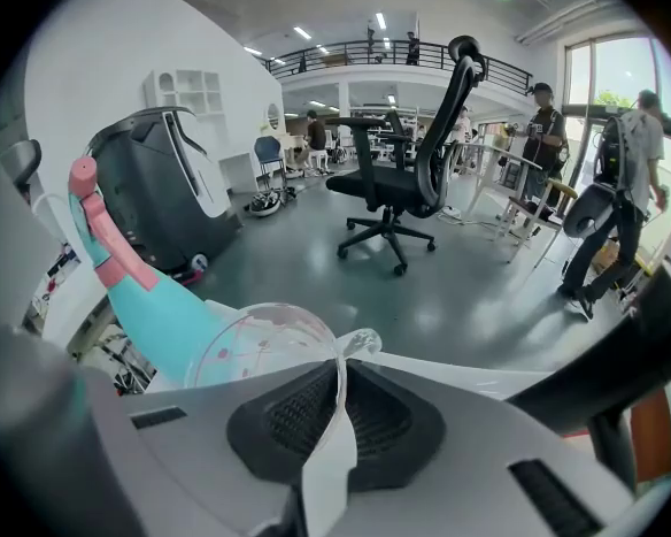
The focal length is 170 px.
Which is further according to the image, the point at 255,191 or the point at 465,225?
the point at 255,191

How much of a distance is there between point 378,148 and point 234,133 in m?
4.670

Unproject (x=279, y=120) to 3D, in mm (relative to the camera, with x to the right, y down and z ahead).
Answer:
(-1306, -3367, 3158)

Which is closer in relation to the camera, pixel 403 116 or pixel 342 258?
pixel 342 258

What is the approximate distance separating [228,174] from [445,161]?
2892mm

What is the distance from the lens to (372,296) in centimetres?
83.2

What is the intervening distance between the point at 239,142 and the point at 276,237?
225.4cm

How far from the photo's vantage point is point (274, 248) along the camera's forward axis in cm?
119.4

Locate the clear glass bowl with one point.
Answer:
[263, 340]

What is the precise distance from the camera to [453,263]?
96.7 cm

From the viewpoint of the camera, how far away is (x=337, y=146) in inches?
188.86

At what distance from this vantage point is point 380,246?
1146 mm

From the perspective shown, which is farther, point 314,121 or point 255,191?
point 314,121

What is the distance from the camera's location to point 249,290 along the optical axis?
0.904 meters

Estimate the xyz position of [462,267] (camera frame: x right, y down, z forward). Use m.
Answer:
(0.805, -0.010, 0.939)

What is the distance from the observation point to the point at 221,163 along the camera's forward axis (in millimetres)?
2152

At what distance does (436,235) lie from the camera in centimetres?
123.3

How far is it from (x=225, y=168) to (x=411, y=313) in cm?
305.9
